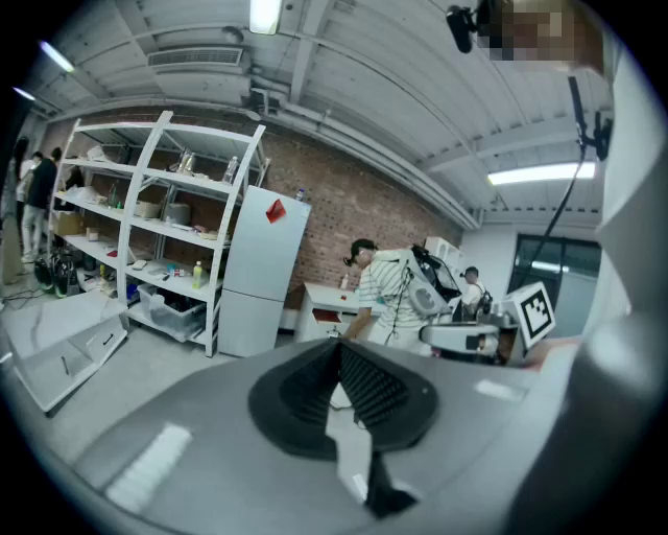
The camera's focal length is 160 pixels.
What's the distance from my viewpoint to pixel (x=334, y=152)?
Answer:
about 1.89 metres
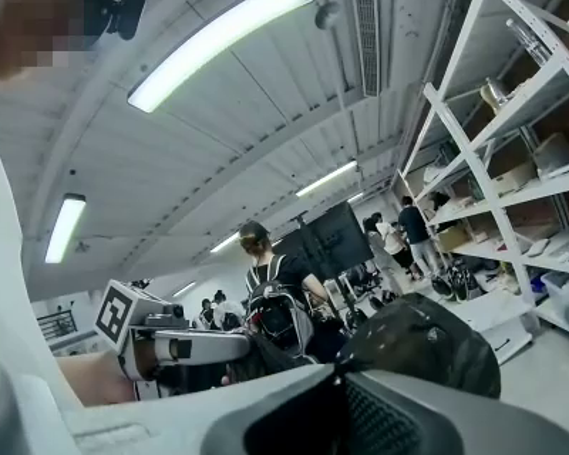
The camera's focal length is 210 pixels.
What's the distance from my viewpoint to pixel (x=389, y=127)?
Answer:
about 3.77 metres
